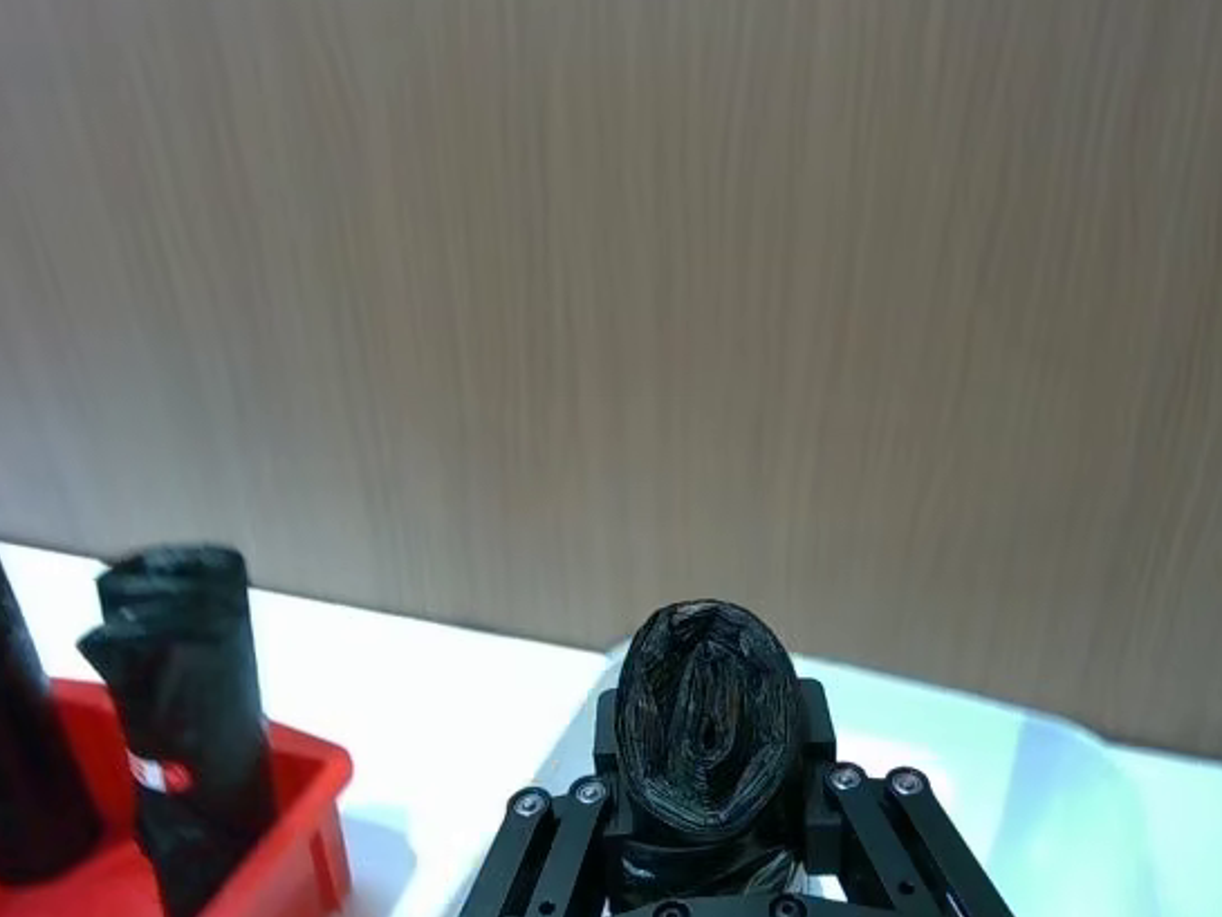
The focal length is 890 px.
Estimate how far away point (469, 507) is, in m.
0.499
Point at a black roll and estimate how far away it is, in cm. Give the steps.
Position in the image: (707, 693)
Edges: (617, 754), (797, 754)
Apparent span = 797 - 617 = 180 px
Actual span ~ 2.8 cm
Depth = focal length * actual span / apparent span = 890 * 2.8 / 180 = 13.8 cm
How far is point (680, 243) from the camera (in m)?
0.401
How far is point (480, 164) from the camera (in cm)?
40.8
